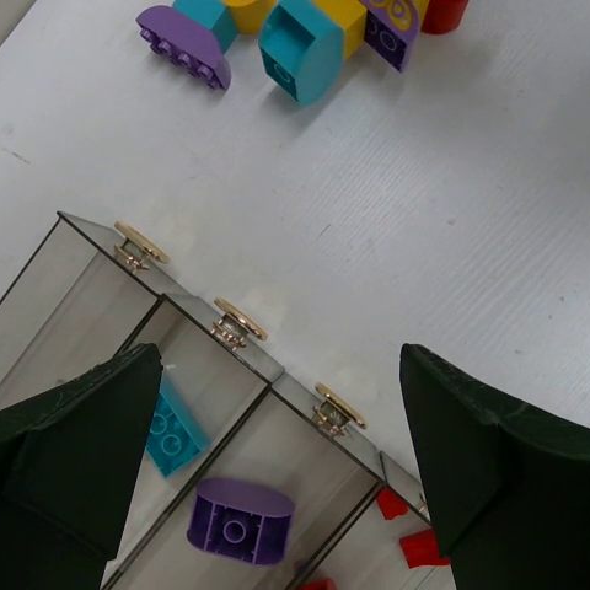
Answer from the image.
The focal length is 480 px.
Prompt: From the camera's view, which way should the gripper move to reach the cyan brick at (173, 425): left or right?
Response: Left

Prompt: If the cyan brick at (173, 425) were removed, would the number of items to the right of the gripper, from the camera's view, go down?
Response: No

